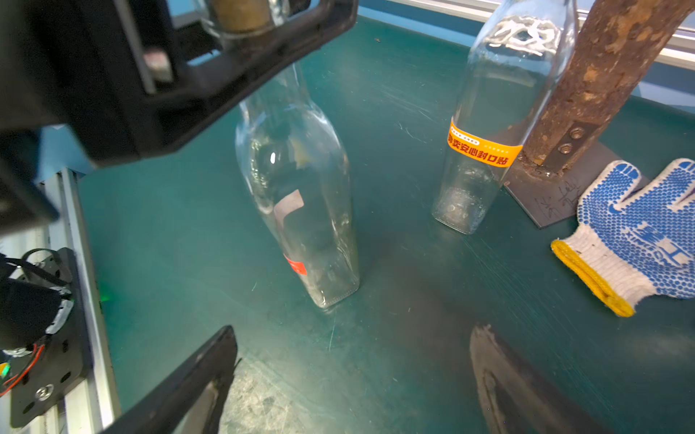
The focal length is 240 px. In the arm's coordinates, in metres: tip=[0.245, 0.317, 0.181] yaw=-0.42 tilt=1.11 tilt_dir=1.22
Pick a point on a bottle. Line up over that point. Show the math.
Bottle: at (522, 49)
Where the gripper would land: (373, 375)
Offset right in the image: about 0.108 m
Offset up in the image: about 0.140 m
Image right, in the arm's axes = (cos(yaw), sin(yaw)) = (cos(-0.42), sin(-0.42)) = (0.913, -0.408)
Image up, in the arm's axes = (-sin(yaw), cos(yaw)) = (0.408, 0.913)
Move = offset right * image right + offset up * image up = 0.108 * (0.913, -0.408) + 0.140 * (0.408, 0.913) = (0.156, 0.084) m
Target = tip + move = (0.245, 0.317) + (0.156, 0.084) = (0.401, 0.401) m
Length of the move = sqrt(0.156^2 + 0.084^2) = 0.177 m
Lined up already (within 0.02 m)? 0.177 >= 0.02, so no
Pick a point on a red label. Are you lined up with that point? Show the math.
Red label: at (298, 266)
Where the gripper would land: (373, 375)
Offset right in the image: about -0.043 m
Offset up in the image: about 0.053 m
Image right, in the arm's axes = (cos(yaw), sin(yaw)) = (cos(-0.42), sin(-0.42)) = (0.913, -0.408)
Image up, in the arm's axes = (-sin(yaw), cos(yaw)) = (0.408, 0.913)
Move = offset right * image right + offset up * image up = -0.043 * (0.913, -0.408) + 0.053 * (0.408, 0.913) = (-0.018, 0.066) m
Target = tip + move = (0.245, 0.317) + (-0.018, 0.066) = (0.227, 0.383) m
Length of the move = sqrt((-0.018)^2 + 0.066^2) = 0.068 m
Lined up (within 0.02 m)? 0.068 >= 0.02, so no
